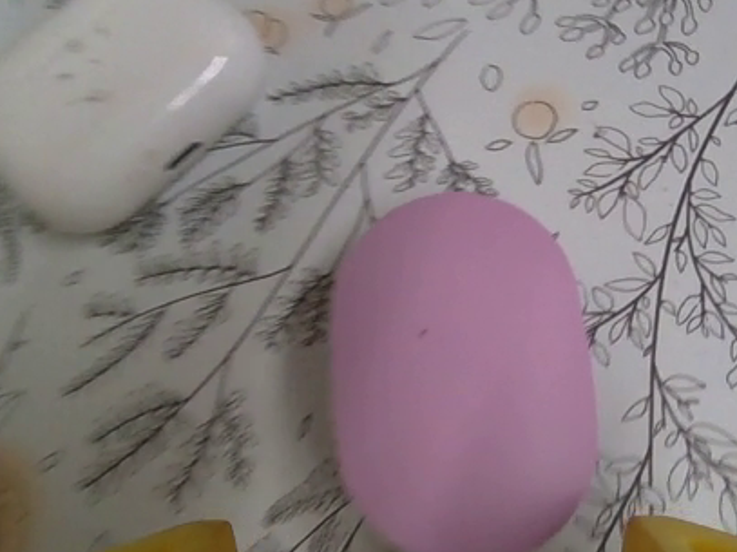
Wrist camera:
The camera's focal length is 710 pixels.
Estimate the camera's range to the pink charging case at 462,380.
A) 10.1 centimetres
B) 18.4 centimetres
A
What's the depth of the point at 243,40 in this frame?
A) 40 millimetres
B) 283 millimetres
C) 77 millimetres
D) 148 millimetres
D
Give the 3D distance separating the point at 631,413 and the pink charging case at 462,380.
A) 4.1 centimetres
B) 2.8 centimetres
A
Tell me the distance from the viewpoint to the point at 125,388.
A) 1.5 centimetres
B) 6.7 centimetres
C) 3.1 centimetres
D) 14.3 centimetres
D
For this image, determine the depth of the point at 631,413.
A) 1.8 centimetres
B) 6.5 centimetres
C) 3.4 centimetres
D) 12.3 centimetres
D
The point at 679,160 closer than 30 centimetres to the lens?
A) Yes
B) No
A
